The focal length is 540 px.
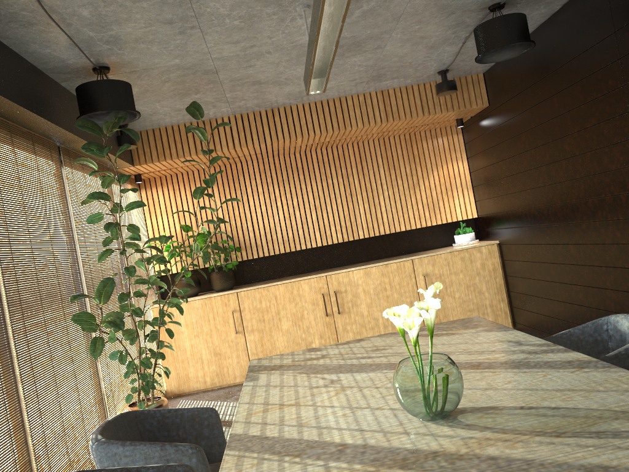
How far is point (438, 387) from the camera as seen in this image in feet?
7.10

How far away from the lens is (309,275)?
773 centimetres

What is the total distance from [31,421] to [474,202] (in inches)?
257

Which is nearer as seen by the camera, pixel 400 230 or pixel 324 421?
pixel 324 421

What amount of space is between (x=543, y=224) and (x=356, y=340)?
3225 mm

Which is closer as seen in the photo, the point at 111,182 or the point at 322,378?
the point at 322,378

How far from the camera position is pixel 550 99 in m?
5.63

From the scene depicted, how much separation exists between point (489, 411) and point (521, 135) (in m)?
4.88

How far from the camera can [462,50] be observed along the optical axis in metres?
5.95

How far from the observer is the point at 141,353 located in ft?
19.3

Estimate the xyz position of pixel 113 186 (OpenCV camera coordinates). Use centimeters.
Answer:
(-246, -61, 668)

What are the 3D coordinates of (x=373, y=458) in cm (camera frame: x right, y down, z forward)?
(22, 81, 199)

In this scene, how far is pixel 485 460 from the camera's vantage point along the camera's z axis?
1.81 m

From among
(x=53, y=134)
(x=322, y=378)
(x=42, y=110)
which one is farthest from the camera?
(x=53, y=134)

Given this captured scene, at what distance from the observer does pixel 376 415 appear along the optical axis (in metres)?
2.44

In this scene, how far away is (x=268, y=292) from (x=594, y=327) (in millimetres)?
4602

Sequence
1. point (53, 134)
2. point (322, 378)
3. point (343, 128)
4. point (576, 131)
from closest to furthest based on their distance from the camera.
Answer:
1. point (322, 378)
2. point (53, 134)
3. point (576, 131)
4. point (343, 128)

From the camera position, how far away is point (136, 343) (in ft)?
21.1

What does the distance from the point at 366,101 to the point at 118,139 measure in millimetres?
3085

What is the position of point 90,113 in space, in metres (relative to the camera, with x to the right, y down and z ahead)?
(-1.79, -0.98, 4.35)

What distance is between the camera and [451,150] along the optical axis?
8.24 m

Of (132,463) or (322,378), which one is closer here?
(132,463)

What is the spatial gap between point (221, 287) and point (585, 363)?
219 inches
